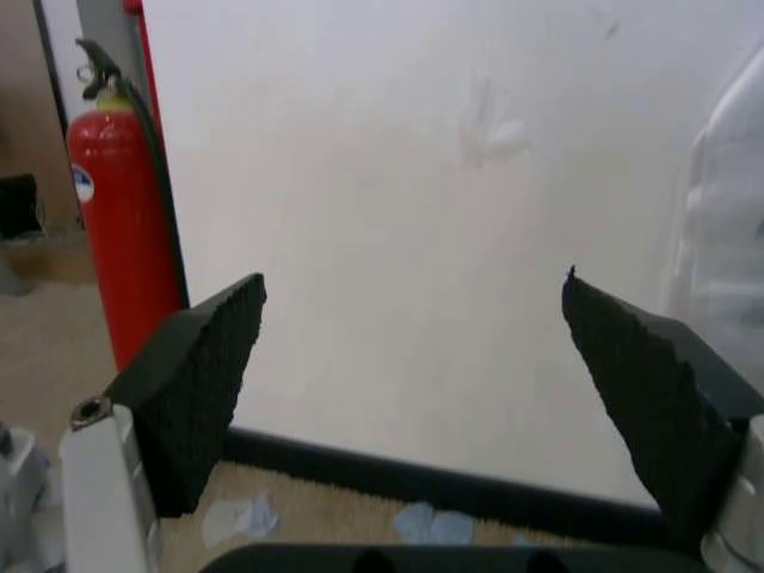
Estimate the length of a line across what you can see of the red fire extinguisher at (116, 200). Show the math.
True size ≈ 12.2 cm
Opposite edges: (82, 208), (168, 190)
Size in the image = √((168 - 82)² + (208 - 190)²) = 88 px
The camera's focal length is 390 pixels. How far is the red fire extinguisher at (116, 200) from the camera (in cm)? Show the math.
Depth = focal length × true size / size in the image = 390 × 12.2 / 88 = 54.1 cm
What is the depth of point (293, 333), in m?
0.546
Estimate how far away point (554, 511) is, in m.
0.489
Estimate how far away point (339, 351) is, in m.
0.533
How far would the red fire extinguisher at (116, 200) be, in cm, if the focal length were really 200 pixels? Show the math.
Depth = focal length × true size / size in the image = 200 × 12.2 / 88 = 27.7 cm
